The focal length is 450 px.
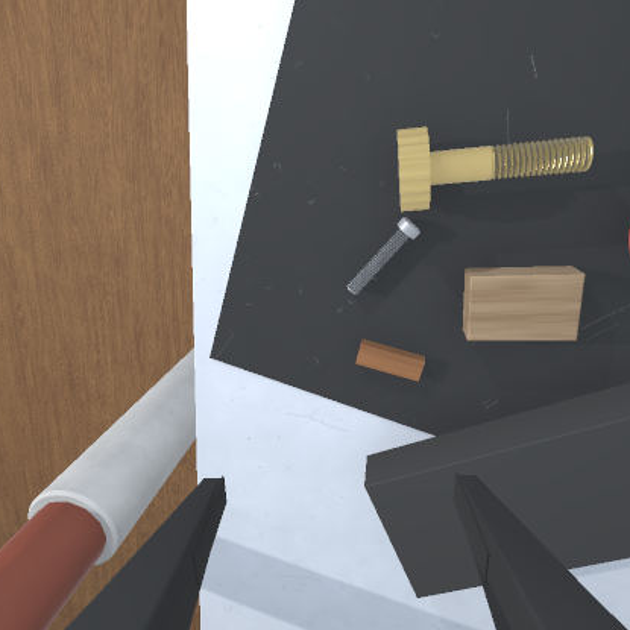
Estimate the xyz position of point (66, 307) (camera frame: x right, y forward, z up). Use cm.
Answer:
(-72.8, 134.7, 2.2)

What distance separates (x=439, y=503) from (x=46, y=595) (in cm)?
30.9

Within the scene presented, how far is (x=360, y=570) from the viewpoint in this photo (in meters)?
0.42

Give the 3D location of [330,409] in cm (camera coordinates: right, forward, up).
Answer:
(1.3, 36.7, -7.7)

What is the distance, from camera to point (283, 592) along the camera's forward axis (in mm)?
443

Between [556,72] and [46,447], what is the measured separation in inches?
68.81

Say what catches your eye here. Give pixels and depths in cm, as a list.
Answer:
- bolt (384, 254): 30.4 cm
- box (554, 480): 30.9 cm
- block (390, 360): 33.1 cm

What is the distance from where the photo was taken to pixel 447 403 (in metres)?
0.35

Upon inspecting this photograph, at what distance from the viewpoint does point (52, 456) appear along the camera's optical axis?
5.079 ft

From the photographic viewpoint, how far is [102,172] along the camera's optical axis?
1.19 metres

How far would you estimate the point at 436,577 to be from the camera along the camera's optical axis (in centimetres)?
35.4

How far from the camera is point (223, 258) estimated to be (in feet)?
1.11

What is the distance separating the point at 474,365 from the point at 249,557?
0.939ft

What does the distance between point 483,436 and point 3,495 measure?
188.7 cm

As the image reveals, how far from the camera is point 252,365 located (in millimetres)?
363
